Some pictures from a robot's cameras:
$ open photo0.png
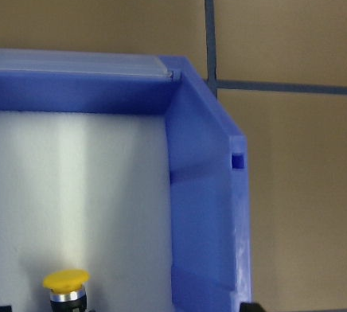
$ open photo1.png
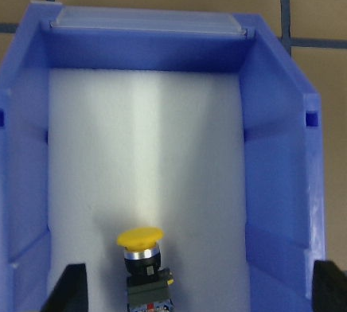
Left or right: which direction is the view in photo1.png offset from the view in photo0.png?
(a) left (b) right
a

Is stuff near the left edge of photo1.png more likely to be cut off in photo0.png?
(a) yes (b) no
a

